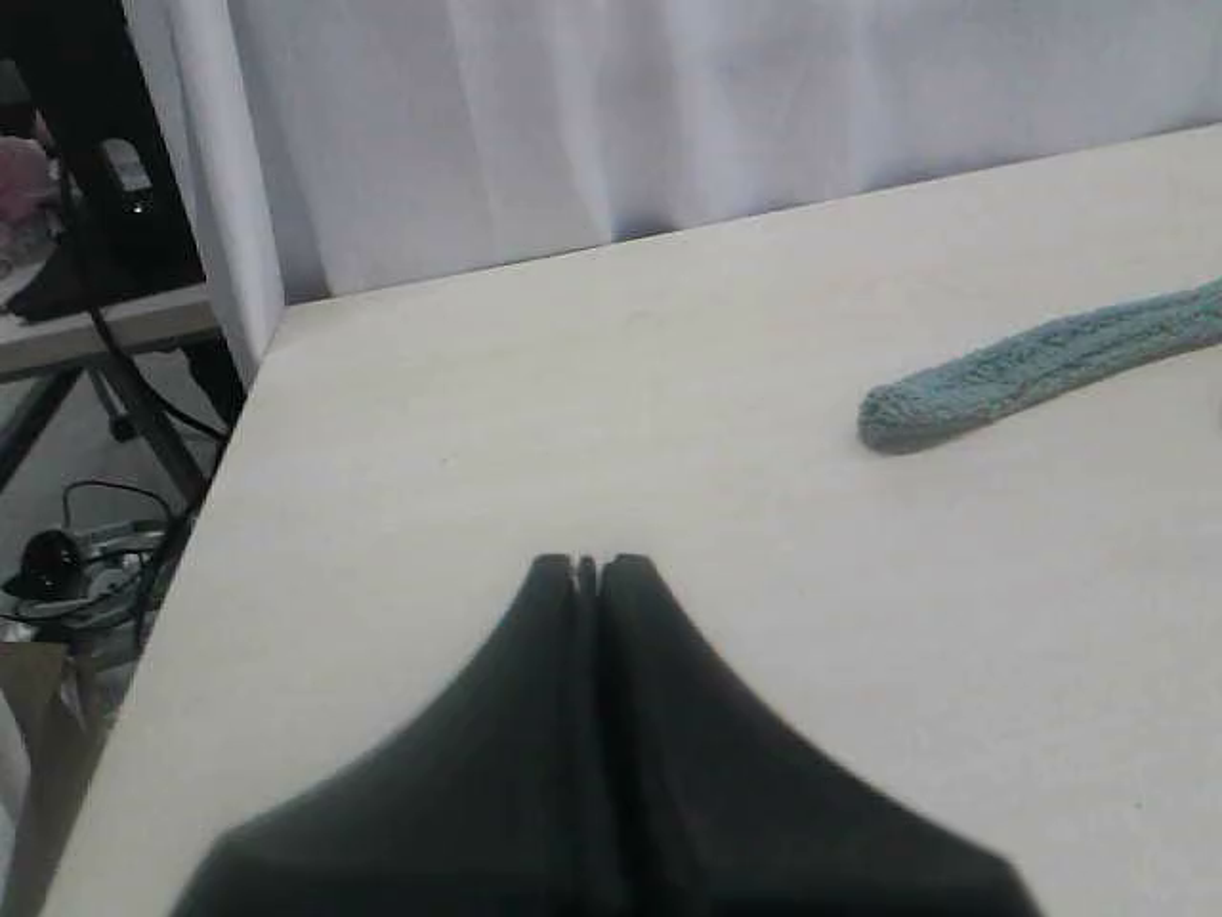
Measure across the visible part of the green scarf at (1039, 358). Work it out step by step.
Real size ≈ 3.7 cm
Opposite edges: (1029, 330), (1054, 398)
Size in pixels = √((1054 - 1029)² + (398 - 330)²) = 72 px
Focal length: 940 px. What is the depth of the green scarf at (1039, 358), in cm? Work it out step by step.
Distance = focal length · real size / size in pixels = 940 · 3.7 / 72 = 48.3 cm
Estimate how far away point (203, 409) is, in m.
0.999
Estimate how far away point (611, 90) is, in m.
0.623
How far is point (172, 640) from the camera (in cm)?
41.9
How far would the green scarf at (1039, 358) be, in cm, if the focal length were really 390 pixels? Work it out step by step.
Distance = focal length · real size / size in pixels = 390 · 3.7 / 72 = 20.0 cm
